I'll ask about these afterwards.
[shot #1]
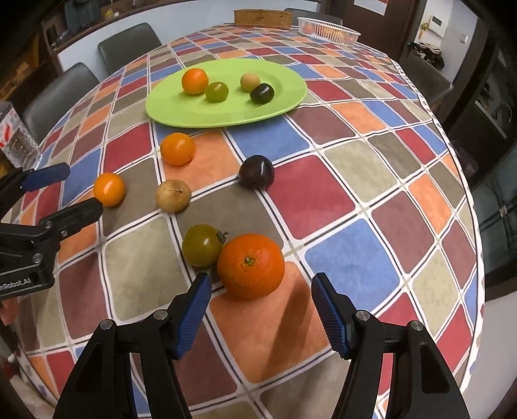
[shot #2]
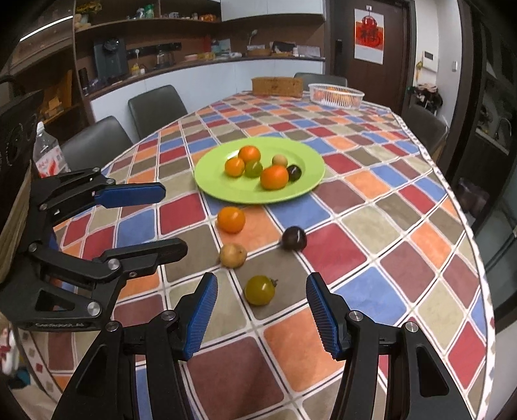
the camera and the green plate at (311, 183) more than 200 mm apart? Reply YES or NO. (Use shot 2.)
YES
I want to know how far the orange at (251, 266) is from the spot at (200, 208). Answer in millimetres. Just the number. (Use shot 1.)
73
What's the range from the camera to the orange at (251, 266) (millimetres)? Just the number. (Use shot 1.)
106
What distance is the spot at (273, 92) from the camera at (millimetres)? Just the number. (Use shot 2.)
896
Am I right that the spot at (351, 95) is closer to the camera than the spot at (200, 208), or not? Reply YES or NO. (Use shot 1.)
NO
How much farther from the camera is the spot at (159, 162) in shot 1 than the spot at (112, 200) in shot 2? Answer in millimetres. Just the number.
47
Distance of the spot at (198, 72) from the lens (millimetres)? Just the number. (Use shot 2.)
1299
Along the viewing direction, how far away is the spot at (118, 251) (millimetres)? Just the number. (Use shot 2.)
93
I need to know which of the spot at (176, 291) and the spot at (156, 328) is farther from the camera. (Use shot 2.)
spot at (176, 291)
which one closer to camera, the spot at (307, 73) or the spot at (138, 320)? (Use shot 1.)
spot at (138, 320)
